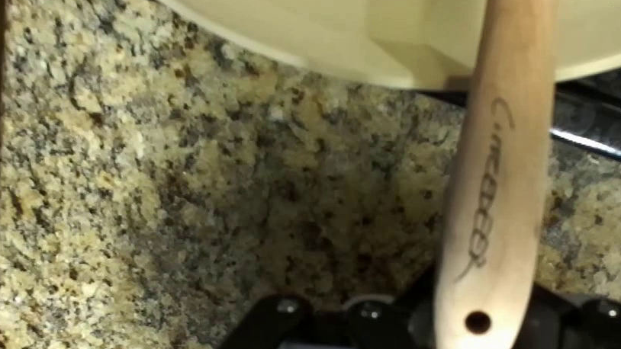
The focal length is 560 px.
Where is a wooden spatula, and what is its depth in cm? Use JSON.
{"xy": [498, 181], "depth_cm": 12.5}
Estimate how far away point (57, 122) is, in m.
0.300
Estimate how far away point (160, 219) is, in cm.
31.5
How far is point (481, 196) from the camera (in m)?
0.126
